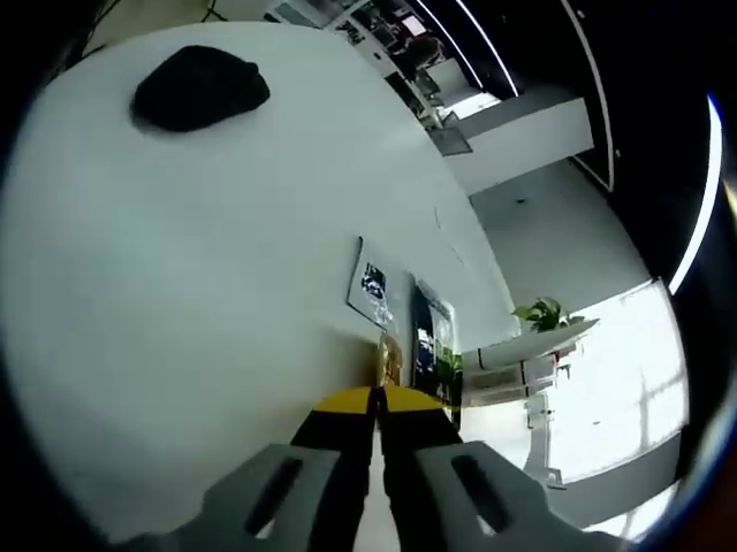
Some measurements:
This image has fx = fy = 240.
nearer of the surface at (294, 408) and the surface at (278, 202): surface at (294, 408)
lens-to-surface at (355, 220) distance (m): 0.206
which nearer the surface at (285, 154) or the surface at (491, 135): surface at (285, 154)
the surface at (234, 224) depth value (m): 0.111
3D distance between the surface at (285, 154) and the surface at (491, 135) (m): 2.704
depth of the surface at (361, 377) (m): 0.152
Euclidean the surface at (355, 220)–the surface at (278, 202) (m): 0.079
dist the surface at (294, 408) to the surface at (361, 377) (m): 0.056
